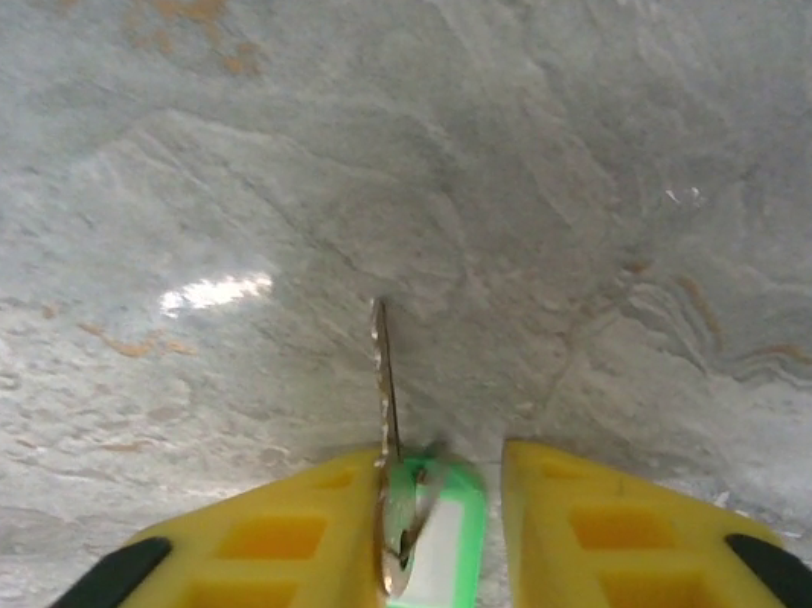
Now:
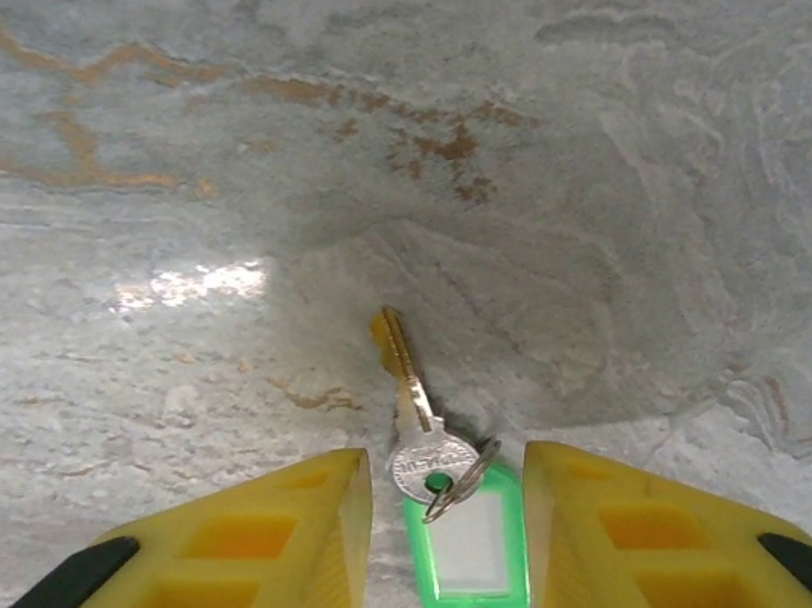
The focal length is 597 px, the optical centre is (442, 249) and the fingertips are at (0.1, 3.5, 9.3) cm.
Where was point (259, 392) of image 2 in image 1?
[76, 341]
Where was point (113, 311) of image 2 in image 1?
out of view
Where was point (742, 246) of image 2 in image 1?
[603, 98]
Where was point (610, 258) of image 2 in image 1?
[434, 133]
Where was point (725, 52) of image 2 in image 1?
out of view
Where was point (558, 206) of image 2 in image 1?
[349, 70]
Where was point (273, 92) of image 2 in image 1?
out of view
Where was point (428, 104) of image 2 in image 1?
out of view
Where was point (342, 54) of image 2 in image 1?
out of view
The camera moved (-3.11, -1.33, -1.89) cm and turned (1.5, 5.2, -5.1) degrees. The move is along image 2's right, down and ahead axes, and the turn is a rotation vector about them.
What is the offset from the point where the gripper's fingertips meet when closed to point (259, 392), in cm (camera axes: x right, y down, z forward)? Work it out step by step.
Same point in image 1: (76, 341)
Lens distortion: small
Corrected for the turn = (76, 341) rotated by (-1.5, -5.2, 5.1) degrees = (-13, 326)
Disparity in x = -13 - 259 = -272 px
Pixels from centre = -13 - 442 = -455 px
Depth = (focal length * move right - pixels from centre * move ahead) / disparity = (597 * (-3.11) - (-455) * (-1.89)) / (-272) = (-1856.67 - 859.95) / (-272) = -2716.62 / (-272) = 10.0 cm
Right of the camera = (x - centre x) * depth / focal length = (259 - 442) * 10.0 / 597 = -3.1 cm
Down from the camera = (y - centre y) * depth / focal length = (392 - 249) * 10.0 / 597 = 2.4 cm
Offset = (right, down, depth) - fingertips = (-3.1, 2.4, 10.0) - (0.1, 3.5, 9.3) = (-3.2, -1.1, 0.7) cm
Between the fingers? maybe
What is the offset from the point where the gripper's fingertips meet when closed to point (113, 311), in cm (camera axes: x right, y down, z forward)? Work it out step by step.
Same point in image 1: out of view, so can't triangulate
Depth ~ 9.2 cm
Right of the camera = (x - centre x) * depth / focal length = (113 - 442) * 9.2 / 597 = -5.1 cm
Down from the camera = (y - centre y) * depth / focal length = (311 - 249) * 9.2 / 597 = 1.0 cm
Offset = (right, down, depth) - fingertips = (-5.1, 1.0, 9.2) - (0.1, 3.5, 9.3) = (-5.2, -2.5, -0.1) cm
Between the fingers? no
